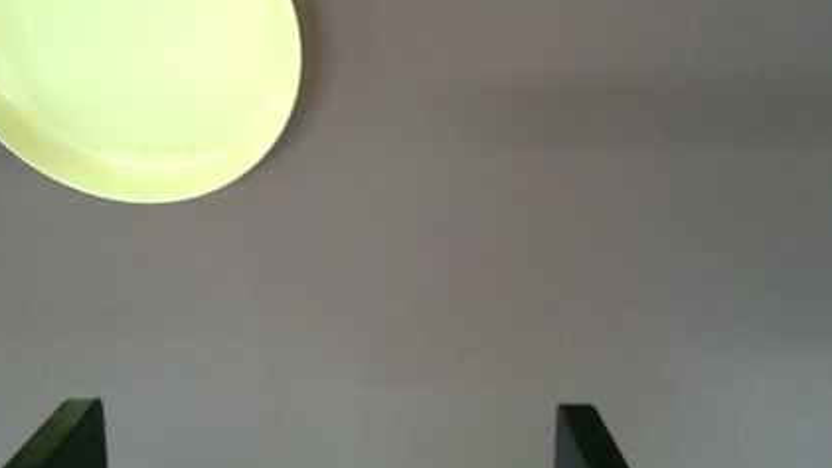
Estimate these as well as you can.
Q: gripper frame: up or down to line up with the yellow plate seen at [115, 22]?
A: Up.
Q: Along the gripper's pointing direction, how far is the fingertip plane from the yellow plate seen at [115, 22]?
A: Approximately 9.5 inches.
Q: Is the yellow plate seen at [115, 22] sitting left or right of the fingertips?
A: Left.
